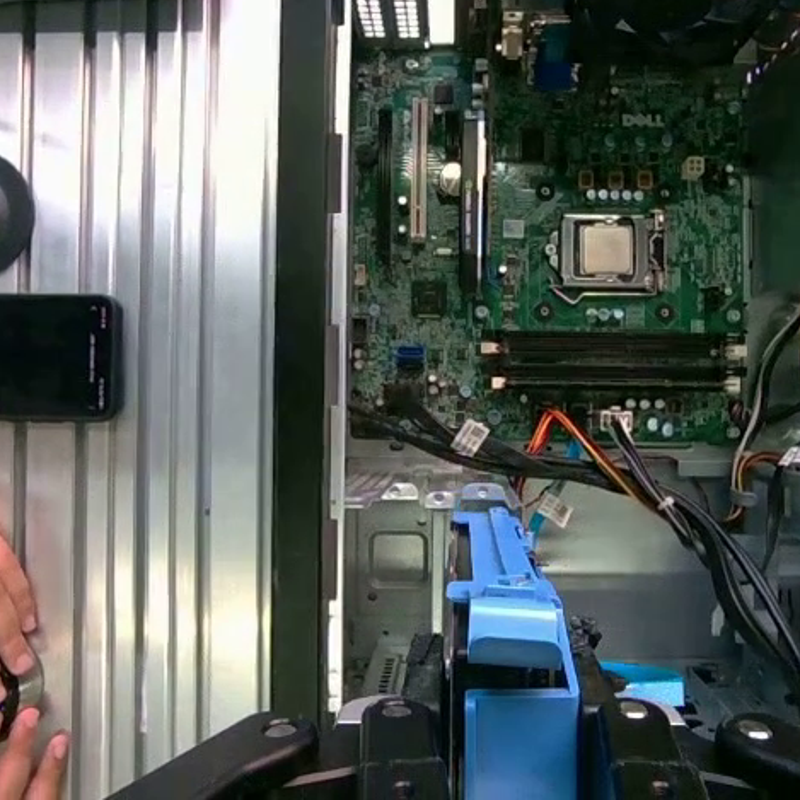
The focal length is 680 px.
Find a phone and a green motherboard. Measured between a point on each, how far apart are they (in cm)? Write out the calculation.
Phone: at (19, 357), depth ≈ 41.7 cm
Green motherboard: at (621, 164), depth ≈ 41.9 cm
Offset in the image plane ≈ 39.4 cm
Depth offset = 41.9 - 41.7 = 0.2 cm
Total distance = √(offset in the image plane² + depth offset²) = √(39.4² + 0.2²) = 39.4 cm
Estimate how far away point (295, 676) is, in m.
0.256
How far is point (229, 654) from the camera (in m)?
0.428
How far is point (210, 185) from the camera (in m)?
0.432
